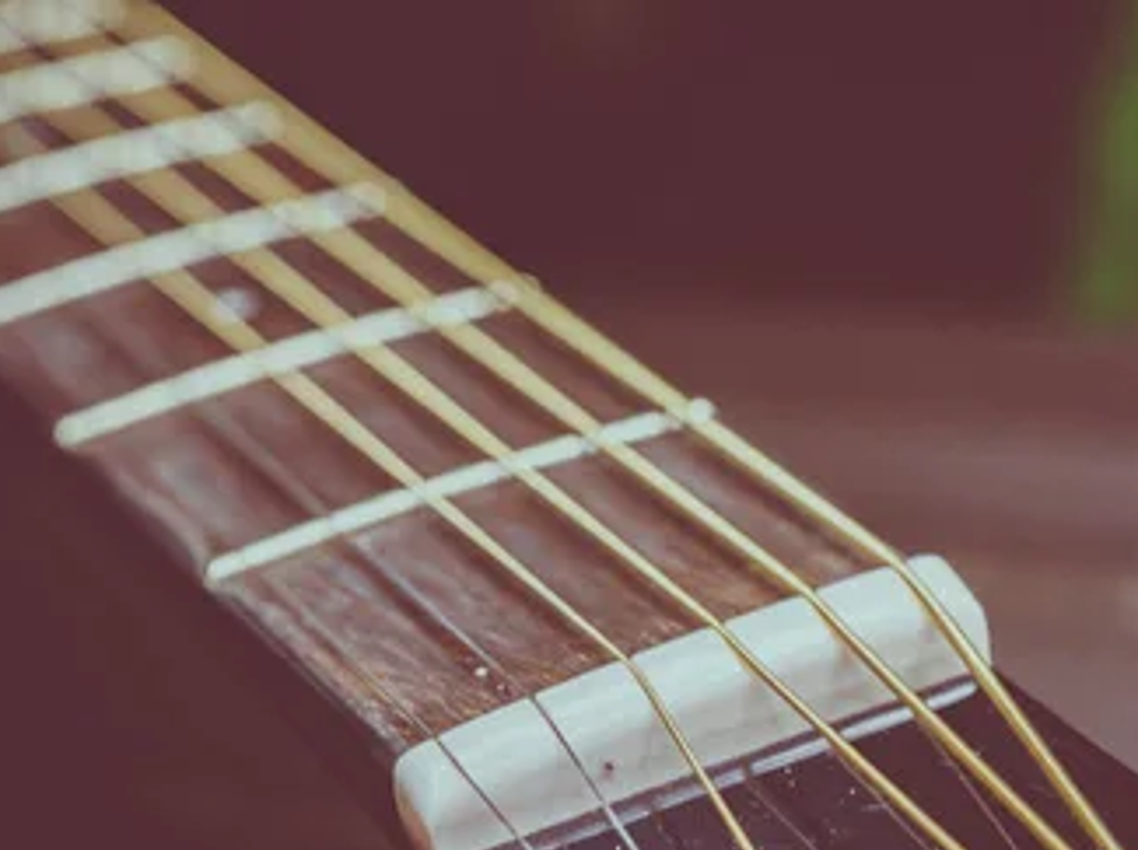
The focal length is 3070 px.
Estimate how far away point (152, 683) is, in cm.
31.6
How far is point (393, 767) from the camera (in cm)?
21.1
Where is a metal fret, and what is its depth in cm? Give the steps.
Location: (446, 491)
Edges: (204, 571), (709, 404)
Apparent size = sqrt((709 - 204)^2 + (571 - 404)^2) = 532 px
Actual size: about 4.1 cm
Depth = focal length * actual size / apparent size = 3070 * 4.1 / 532 = 23.7 cm
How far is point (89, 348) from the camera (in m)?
0.258
